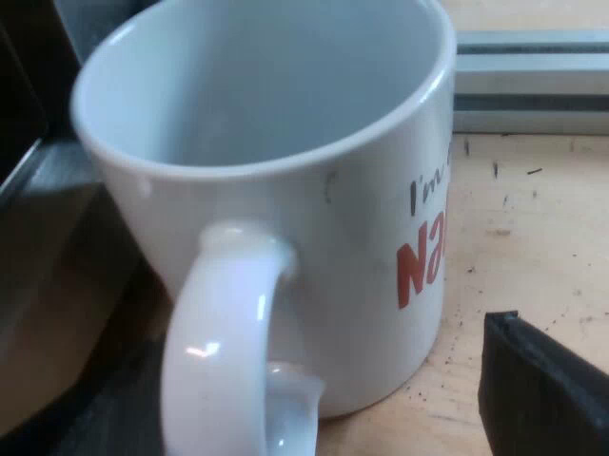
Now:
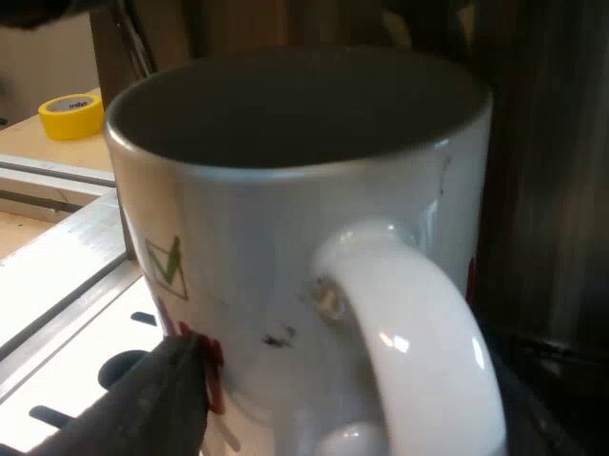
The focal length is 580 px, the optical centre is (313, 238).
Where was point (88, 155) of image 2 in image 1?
out of view
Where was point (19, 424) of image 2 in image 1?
out of view
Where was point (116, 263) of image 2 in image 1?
out of view
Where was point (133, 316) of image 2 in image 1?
out of view
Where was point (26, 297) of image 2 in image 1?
out of view
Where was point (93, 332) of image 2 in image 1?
out of view
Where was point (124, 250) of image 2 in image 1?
out of view
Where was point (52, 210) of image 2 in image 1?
out of view
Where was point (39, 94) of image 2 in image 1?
out of view
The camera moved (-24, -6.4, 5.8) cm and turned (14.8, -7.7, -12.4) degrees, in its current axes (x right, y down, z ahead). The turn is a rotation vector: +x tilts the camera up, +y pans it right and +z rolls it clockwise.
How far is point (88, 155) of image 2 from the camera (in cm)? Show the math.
Same point in image 1: out of view, so can't triangulate
Depth by eye ~ 50.8 cm
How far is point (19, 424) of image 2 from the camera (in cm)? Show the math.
Same point in image 1: out of view, so can't triangulate
Depth by eye ~ 18.1 cm
